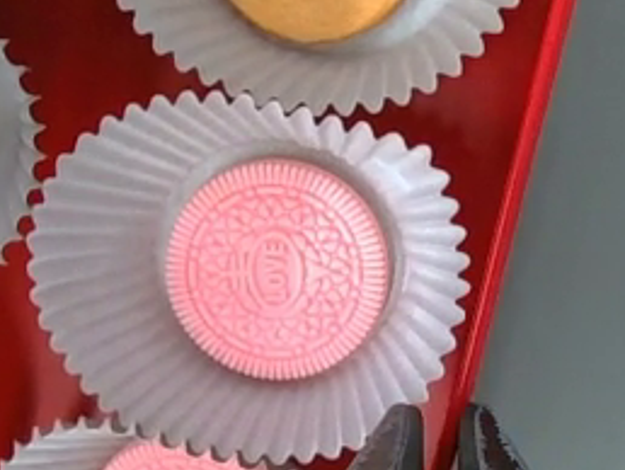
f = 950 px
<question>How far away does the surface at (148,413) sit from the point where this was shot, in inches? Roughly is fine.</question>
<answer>about 7in</answer>
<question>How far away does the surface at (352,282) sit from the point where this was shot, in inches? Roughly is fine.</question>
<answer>about 7in</answer>
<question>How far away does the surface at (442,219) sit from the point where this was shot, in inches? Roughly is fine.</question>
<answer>about 7in</answer>
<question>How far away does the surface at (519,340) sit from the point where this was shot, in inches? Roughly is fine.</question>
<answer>about 8in</answer>
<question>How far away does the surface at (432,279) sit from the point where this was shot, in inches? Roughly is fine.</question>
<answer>about 7in</answer>
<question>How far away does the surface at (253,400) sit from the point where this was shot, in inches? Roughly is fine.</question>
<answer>about 7in</answer>
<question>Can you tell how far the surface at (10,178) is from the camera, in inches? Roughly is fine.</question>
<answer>about 8in</answer>
